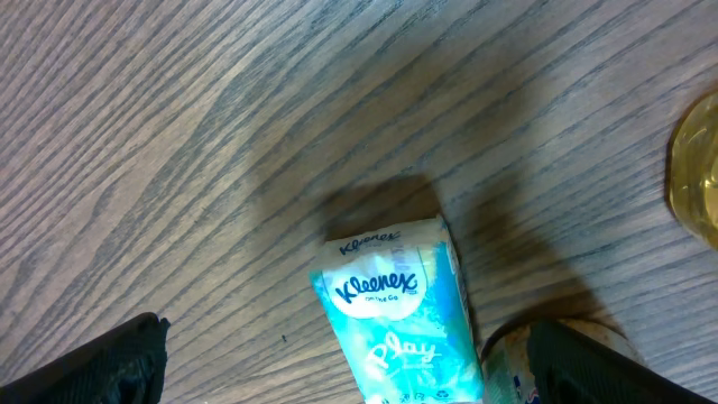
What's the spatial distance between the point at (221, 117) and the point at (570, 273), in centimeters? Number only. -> 15.3
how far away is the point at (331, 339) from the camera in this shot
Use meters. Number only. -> 0.179
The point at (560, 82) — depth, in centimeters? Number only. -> 12.1
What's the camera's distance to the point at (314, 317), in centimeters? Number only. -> 17.5
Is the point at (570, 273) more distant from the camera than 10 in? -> No
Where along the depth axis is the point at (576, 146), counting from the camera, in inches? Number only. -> 5.0
